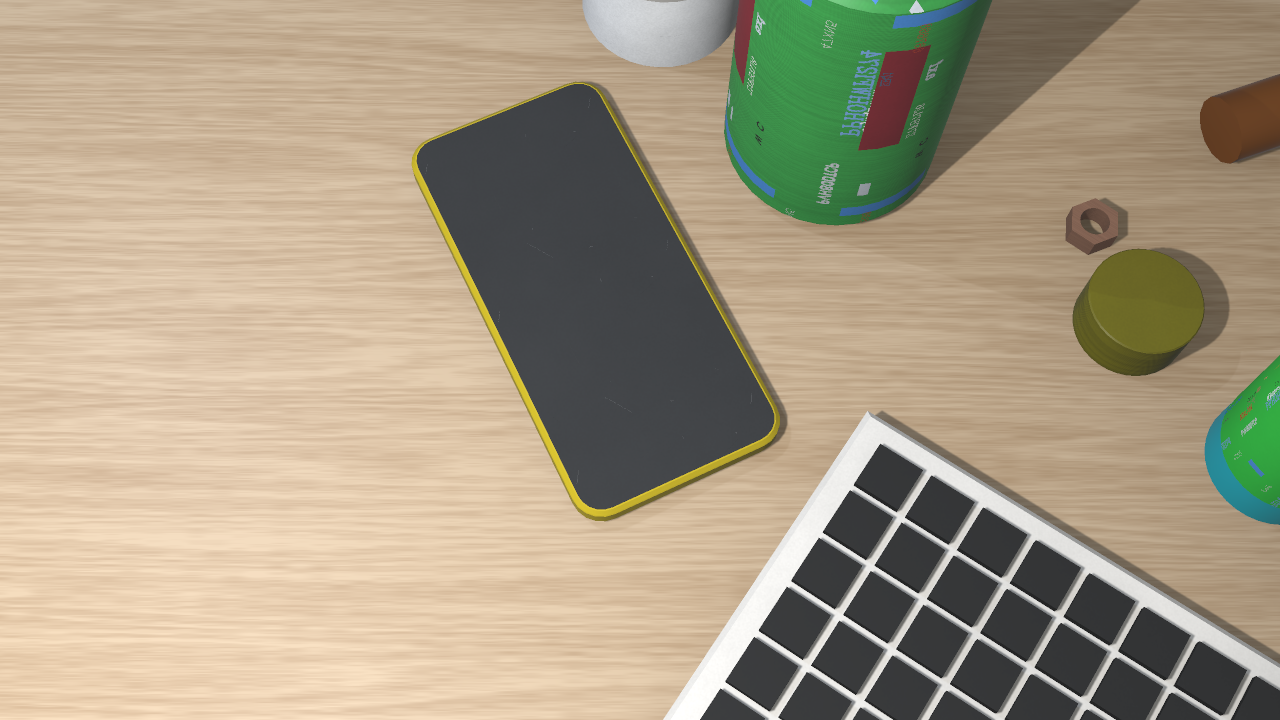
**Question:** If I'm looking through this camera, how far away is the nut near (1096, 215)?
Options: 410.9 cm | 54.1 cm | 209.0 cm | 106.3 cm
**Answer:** 54.1 cm

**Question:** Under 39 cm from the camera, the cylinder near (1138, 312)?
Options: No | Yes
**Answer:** No

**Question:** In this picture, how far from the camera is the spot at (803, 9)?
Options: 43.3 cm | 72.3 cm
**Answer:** 43.3 cm

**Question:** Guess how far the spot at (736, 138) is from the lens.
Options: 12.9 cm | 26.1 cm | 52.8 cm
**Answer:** 52.8 cm

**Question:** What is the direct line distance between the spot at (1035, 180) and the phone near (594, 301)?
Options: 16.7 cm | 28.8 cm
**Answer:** 16.7 cm

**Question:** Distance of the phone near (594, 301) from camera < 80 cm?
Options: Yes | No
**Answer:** Yes

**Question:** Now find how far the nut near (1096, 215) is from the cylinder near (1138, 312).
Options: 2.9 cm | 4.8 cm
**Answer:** 4.8 cm

